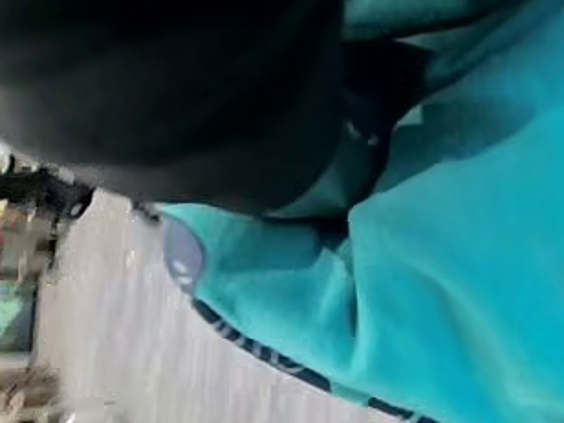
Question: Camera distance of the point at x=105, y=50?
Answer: About 2.6 in

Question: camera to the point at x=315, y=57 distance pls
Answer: About 3.0 in

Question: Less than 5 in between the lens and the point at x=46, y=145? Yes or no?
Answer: Yes

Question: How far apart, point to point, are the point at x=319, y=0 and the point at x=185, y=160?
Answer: About 1.1 in

